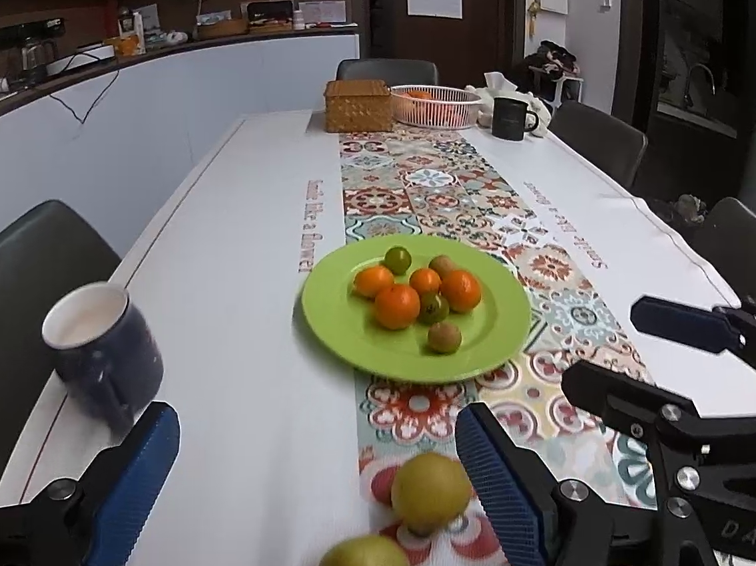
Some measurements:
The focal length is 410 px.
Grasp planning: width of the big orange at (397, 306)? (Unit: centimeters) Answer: Maybe 4.2 centimeters.
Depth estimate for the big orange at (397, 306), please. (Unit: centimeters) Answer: 34.4 centimeters, roughly.
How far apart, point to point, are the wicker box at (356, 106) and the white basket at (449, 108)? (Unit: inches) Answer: About 8.8 inches apart.
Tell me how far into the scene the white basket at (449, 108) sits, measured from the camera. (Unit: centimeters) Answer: About 86.3 centimeters from the camera.
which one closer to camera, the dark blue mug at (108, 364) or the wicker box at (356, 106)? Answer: The dark blue mug is the nearer one.
